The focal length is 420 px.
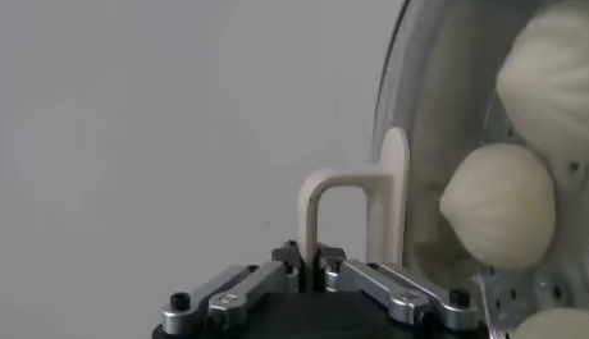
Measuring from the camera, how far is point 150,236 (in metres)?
0.523

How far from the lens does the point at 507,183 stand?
0.249m

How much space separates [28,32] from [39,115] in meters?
0.098

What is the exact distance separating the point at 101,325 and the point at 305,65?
0.419 m

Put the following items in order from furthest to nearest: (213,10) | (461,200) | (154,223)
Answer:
(154,223)
(213,10)
(461,200)

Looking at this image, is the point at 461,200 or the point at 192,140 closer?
the point at 461,200

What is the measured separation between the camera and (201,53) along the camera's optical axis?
0.487 m

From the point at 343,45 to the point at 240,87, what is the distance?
0.132 metres

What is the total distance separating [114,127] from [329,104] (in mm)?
260

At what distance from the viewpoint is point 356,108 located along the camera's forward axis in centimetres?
50.3

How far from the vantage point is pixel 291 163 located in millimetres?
511

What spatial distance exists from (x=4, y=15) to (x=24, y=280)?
0.327 metres

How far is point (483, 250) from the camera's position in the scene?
276mm

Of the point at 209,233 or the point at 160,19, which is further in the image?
the point at 209,233

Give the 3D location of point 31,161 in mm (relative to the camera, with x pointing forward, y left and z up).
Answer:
(504, 323, 9)

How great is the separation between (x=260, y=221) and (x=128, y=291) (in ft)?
0.629

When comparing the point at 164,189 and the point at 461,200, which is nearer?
the point at 461,200

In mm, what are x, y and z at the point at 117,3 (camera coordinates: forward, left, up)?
(476, 207, 194)

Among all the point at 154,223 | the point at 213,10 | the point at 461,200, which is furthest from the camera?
the point at 154,223

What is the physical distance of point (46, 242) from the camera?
1.712 ft

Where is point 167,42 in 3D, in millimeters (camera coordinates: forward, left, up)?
(484, 150, 148)

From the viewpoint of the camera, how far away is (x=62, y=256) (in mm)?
525

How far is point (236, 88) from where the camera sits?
1.624 feet
